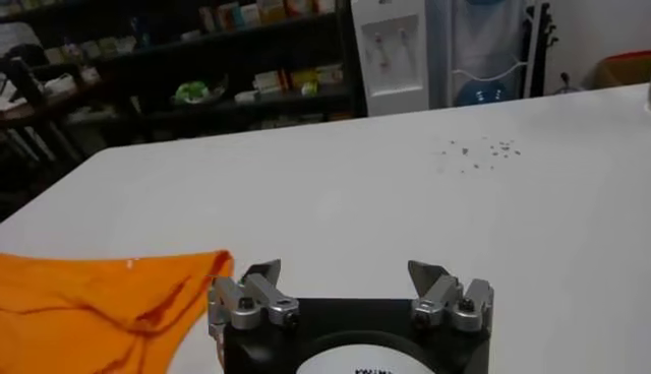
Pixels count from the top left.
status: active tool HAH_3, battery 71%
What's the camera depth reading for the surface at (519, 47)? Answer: Its depth is about 5.5 feet.
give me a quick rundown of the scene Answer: A white table fills most of the view, with a piece of orange cloth on the left and a patch of small dark specks toward the far right. The gripper's two metal fingers are open at the bottom edge. Behind the table there are dark shelves with assorted items and what looks like a water dispenser.
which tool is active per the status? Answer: HAH_3
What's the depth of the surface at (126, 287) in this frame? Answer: 1.4 feet.
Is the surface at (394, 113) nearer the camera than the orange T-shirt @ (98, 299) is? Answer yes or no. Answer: No
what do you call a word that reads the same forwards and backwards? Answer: It's called a palindrome.
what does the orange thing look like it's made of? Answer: It looks like soft fabric.
